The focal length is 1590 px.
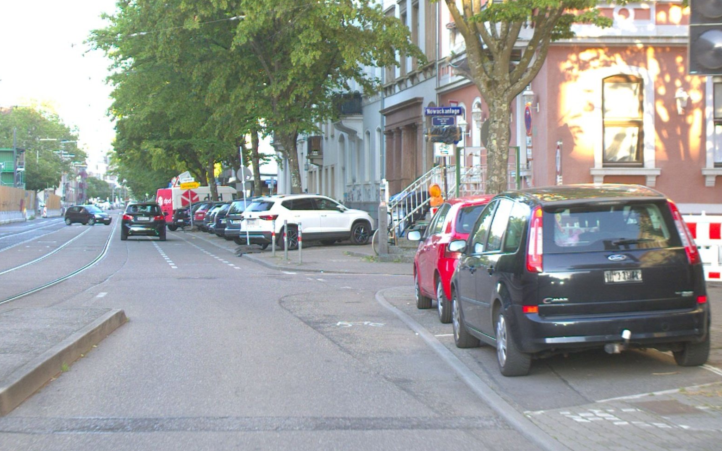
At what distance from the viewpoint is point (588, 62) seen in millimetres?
34826

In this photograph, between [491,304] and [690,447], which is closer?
[690,447]

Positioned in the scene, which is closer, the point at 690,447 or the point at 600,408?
the point at 690,447

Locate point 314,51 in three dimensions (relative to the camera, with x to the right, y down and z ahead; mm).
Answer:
(-1320, -4834, 44304)

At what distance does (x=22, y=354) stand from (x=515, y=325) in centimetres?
429

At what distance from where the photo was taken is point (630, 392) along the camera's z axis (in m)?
12.2

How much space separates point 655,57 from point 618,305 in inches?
907

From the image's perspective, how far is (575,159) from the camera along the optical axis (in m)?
29.5

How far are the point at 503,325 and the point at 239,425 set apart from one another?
12.6 ft

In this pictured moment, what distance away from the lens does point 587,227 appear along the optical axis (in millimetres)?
12950

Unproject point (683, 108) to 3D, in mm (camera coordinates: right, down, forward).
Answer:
(7113, -2554, 35027)

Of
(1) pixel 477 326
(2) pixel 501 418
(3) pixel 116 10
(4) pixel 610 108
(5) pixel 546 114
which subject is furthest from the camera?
(3) pixel 116 10

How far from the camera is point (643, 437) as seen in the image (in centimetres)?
1010

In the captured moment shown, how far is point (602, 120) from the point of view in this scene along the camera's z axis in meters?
34.9

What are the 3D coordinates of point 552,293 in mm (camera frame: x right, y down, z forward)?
(1545, 546, 12832)

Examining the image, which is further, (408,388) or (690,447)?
(408,388)

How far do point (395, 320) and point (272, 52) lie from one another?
1214 inches

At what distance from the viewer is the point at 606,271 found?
41.9ft

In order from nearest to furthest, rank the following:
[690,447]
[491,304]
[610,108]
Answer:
[690,447] → [491,304] → [610,108]

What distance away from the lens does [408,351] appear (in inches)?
636

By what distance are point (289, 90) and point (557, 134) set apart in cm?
1314

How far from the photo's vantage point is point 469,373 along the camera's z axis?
14027 mm

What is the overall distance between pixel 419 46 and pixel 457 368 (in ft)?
108
